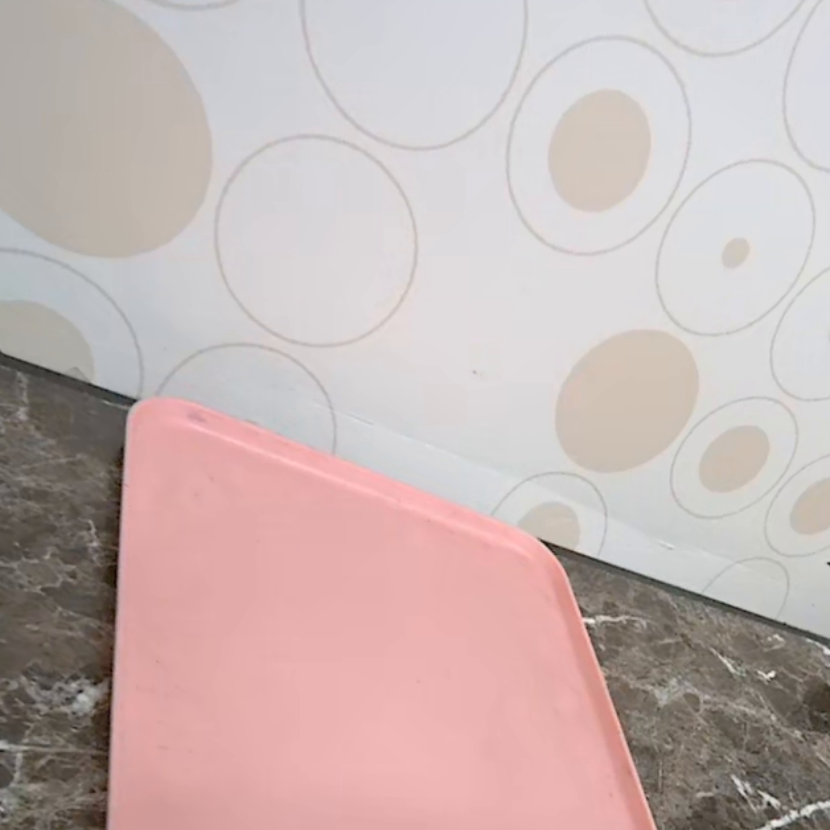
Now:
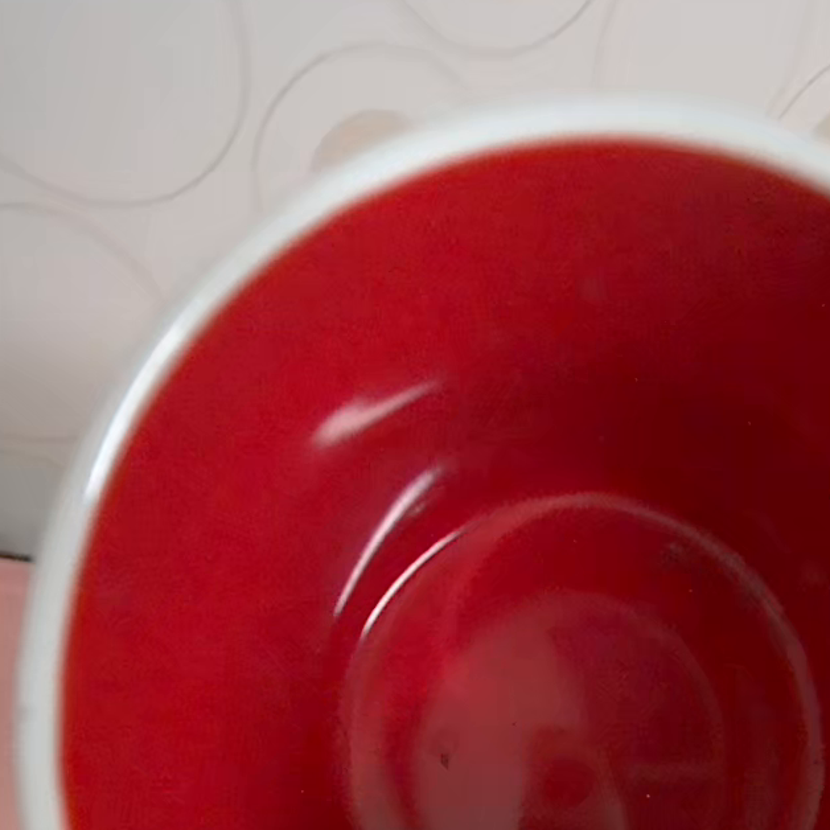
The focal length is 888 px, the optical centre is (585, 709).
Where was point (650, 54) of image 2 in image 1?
out of view
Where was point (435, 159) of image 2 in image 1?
moved
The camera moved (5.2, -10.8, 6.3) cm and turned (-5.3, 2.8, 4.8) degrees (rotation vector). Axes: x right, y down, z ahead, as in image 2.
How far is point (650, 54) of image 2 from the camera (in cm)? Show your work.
Match in image 1: out of view, so can't triangulate
Depth ≈ 39.0 cm
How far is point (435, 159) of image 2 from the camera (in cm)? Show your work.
Match in image 1: it moved, so can't triangulate
Depth ≈ 6.7 cm
